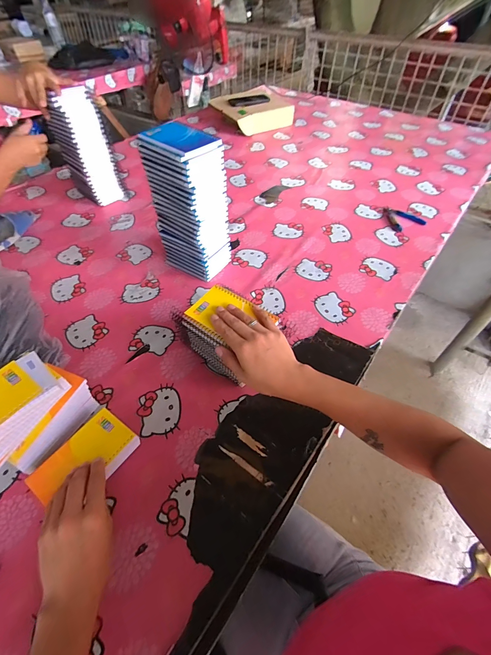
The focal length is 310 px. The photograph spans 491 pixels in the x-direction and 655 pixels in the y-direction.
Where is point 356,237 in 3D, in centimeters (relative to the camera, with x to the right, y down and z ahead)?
(30.1, -24.2, 82.8)

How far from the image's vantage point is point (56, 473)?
1.384ft

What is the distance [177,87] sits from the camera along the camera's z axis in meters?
2.19

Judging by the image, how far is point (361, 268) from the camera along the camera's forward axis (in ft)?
2.48

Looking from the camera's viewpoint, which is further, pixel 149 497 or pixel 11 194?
pixel 11 194

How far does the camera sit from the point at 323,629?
279mm

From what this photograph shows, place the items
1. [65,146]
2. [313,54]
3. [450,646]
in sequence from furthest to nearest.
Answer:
[313,54] > [65,146] > [450,646]

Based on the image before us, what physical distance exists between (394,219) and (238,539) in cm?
88.1

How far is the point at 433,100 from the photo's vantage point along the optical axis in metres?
1.39

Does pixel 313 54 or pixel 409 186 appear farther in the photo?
pixel 313 54

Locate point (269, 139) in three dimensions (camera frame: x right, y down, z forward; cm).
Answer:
(10.2, -78.5, 127.8)

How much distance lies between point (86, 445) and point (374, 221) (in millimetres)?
887

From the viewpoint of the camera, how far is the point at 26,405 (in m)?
0.40

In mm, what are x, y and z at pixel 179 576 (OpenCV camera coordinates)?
(-83, 315, 387)

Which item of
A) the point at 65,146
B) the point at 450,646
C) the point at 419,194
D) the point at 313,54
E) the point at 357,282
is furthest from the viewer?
the point at 313,54

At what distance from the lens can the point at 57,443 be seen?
47.8cm

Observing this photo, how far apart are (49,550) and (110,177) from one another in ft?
3.05

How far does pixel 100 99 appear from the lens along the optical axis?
2.03 m

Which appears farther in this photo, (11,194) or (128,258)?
(11,194)

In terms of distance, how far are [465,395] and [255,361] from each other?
1.72 metres

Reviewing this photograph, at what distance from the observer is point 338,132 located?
52.09 inches

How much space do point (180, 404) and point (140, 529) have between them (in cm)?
18.5

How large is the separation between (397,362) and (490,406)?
563 mm
